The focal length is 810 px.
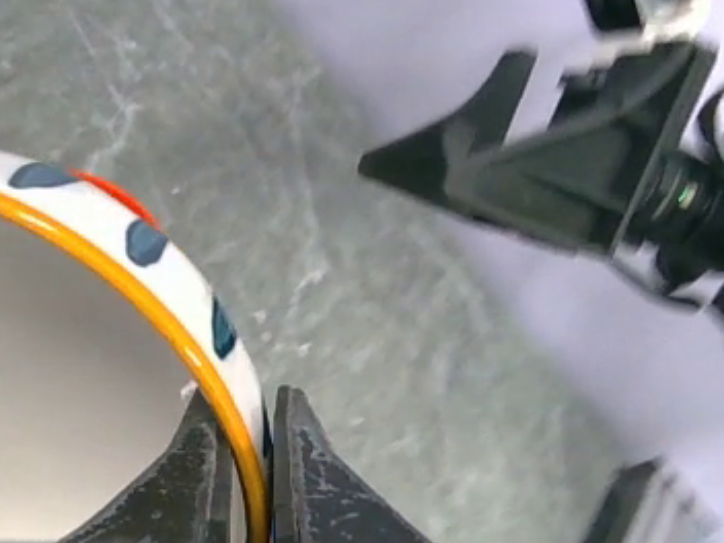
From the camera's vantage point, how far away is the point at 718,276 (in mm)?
468

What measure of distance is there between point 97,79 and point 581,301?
50.3cm

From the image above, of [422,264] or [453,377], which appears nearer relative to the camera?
[453,377]

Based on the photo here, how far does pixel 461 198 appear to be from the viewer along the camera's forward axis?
0.351m

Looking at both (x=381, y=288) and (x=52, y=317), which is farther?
(x=381, y=288)

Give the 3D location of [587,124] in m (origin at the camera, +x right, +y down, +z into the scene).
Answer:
(0.095, -0.062, 0.358)

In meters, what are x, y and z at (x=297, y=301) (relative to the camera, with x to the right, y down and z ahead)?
(-0.051, 0.024, 0.629)

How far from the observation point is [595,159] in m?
0.363

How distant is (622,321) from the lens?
31.92 inches

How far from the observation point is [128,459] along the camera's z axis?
6.12 inches

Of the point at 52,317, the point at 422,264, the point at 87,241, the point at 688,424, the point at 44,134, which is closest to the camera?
the point at 87,241

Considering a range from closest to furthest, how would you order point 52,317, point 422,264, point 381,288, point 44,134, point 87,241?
point 87,241 < point 52,317 < point 44,134 < point 381,288 < point 422,264

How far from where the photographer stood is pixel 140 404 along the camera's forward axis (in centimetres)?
15.0

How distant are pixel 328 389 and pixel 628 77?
0.323 meters

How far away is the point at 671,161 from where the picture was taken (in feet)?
1.371

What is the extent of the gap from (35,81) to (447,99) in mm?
406

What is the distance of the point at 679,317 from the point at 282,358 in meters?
0.401

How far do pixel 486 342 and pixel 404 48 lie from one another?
0.300 m

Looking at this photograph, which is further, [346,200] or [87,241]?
[346,200]

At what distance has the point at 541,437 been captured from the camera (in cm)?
75.0

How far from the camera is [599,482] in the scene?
771mm

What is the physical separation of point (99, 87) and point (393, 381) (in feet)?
1.069

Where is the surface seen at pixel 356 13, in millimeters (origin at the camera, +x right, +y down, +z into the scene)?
(-7, -259, 825)
